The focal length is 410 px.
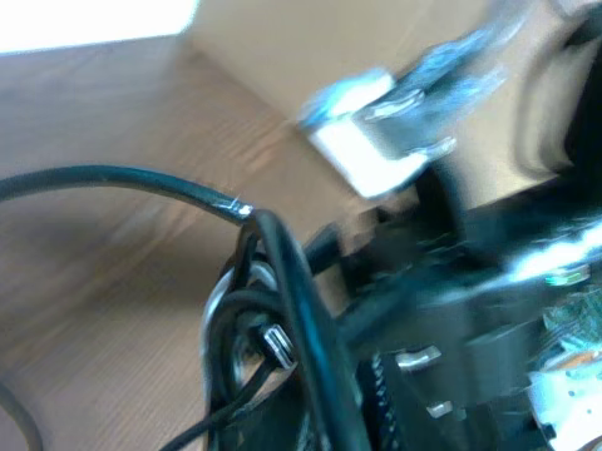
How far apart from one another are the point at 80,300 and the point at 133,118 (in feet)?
1.099

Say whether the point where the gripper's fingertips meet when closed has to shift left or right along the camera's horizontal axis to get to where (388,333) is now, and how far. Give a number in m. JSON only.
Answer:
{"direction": "right", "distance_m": 0.019}

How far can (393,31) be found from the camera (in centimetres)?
77.6

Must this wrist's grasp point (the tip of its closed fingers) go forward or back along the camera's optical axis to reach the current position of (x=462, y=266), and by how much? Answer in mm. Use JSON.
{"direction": "forward", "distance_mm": 41}

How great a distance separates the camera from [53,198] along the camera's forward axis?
0.476 m

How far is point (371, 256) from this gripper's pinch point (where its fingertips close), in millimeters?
81

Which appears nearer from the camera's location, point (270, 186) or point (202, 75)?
point (270, 186)

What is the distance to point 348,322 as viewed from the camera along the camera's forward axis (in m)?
0.132

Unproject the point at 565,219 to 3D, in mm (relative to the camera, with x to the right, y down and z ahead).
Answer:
(103, -2, 148)

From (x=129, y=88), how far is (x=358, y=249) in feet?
2.097

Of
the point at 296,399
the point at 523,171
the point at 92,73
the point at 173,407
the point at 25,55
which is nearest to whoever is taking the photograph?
the point at 296,399

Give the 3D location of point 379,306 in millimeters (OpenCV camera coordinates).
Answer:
(25, 26, 128)

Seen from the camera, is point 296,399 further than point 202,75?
No

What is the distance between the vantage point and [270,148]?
79.5cm

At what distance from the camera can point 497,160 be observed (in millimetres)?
817

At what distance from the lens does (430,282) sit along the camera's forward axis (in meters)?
0.128

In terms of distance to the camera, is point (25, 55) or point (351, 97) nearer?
point (351, 97)

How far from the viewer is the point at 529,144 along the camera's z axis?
78.4 centimetres

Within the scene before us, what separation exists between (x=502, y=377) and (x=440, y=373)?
2.3cm

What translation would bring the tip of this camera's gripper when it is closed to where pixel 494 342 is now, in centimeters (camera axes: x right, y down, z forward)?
(5.7, 0.6, 3.6)

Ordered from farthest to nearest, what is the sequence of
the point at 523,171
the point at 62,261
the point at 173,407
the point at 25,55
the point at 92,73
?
the point at 523,171, the point at 92,73, the point at 25,55, the point at 62,261, the point at 173,407

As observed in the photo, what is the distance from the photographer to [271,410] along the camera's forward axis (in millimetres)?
67

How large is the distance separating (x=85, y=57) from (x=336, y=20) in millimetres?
455

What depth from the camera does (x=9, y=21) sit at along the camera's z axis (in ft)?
1.919

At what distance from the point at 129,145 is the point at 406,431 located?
0.613 meters

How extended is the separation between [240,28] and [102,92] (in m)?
0.364

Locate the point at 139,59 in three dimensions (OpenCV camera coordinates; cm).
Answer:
(-29.3, -30.5, 77.4)
